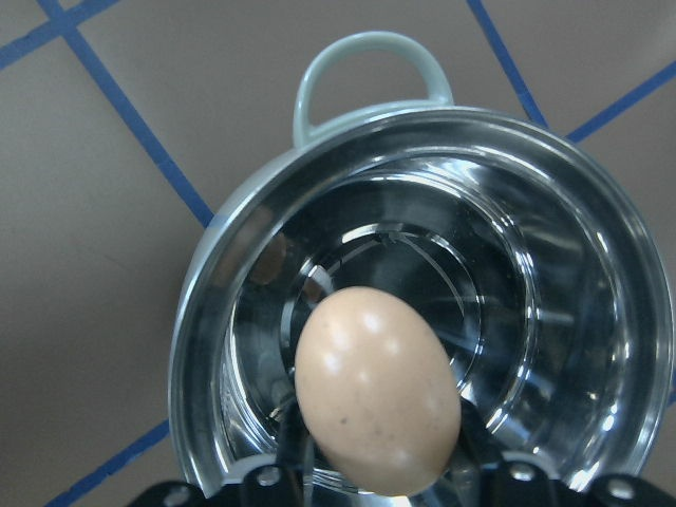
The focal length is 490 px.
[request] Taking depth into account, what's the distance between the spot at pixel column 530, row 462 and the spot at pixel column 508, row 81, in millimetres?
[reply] 306 mm
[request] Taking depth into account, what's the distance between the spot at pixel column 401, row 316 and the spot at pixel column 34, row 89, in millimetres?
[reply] 272 mm
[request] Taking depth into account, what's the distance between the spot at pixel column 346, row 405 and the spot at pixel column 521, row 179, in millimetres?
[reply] 151 mm
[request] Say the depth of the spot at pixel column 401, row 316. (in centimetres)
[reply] 15.0 cm
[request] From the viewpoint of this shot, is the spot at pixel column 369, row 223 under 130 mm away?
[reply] No
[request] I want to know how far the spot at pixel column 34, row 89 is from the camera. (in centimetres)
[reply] 28.9 cm
